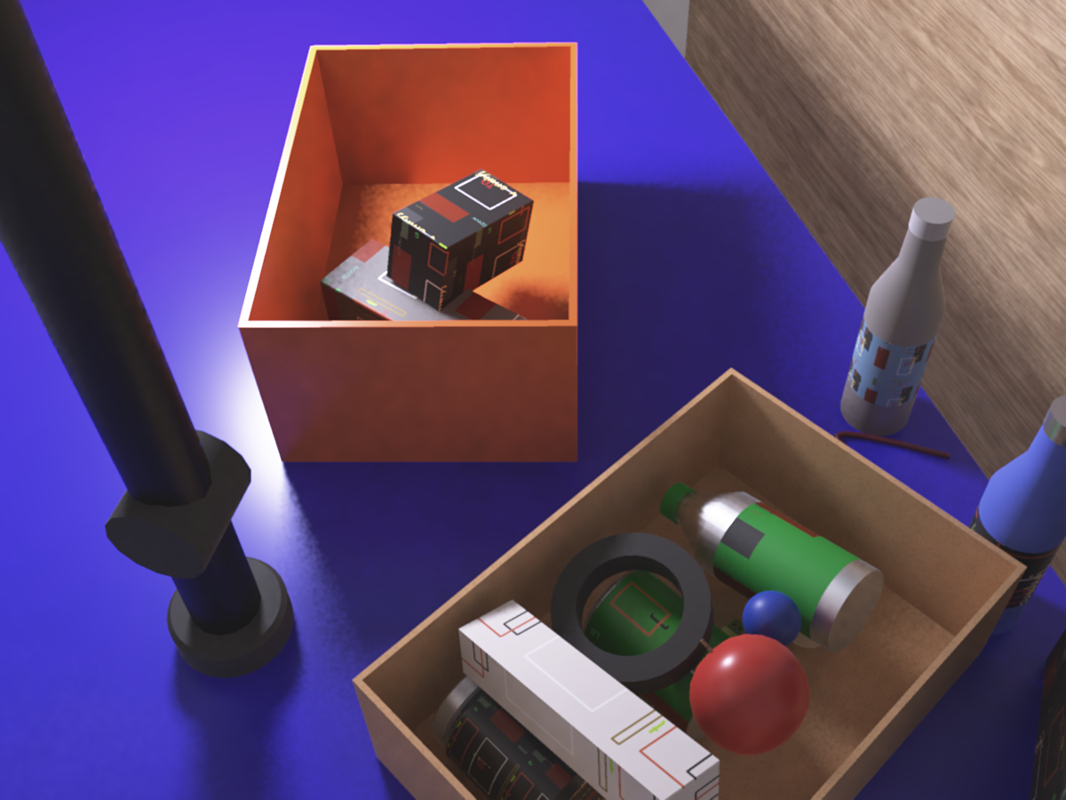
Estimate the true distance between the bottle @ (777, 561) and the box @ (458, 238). Straight line: 38.7cm.
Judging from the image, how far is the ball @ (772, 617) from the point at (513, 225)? They're about 44.4cm apart.
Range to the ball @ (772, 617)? 79.0cm.
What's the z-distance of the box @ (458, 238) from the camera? 100.1cm or so.
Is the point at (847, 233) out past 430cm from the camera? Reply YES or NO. NO
